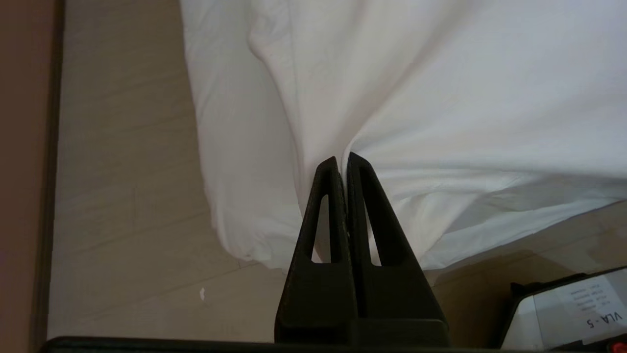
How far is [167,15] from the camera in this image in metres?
1.342

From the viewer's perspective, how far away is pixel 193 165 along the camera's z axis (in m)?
1.048

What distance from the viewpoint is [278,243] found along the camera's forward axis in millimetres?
402

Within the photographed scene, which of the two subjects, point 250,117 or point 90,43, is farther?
point 90,43

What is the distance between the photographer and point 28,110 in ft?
3.483

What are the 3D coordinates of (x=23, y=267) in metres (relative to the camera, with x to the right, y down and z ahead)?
(-0.813, 0.247, 0.884)

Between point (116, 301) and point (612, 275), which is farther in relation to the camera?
point (116, 301)

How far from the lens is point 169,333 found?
0.855 metres

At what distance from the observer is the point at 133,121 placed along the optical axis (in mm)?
1134

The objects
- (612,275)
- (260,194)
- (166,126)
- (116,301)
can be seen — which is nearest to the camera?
(260,194)

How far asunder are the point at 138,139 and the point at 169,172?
0.615 feet

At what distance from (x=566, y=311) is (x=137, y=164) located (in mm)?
1194

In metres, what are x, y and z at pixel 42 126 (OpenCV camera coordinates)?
(-0.942, -0.186, 1.098)

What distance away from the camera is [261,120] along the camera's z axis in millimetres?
412

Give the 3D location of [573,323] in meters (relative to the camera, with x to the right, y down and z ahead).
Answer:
(0.468, 0.260, 0.569)

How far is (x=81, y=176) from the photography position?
106.0 centimetres

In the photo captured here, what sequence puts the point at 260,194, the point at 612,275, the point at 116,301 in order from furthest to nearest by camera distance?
the point at 116,301, the point at 612,275, the point at 260,194

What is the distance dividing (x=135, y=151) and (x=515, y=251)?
3.993ft

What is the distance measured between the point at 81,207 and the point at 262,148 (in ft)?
3.040

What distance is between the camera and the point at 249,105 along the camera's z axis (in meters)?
0.423

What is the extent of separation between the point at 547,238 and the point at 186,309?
1.013 metres

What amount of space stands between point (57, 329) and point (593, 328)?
1.261 m

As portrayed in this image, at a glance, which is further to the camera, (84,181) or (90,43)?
(90,43)
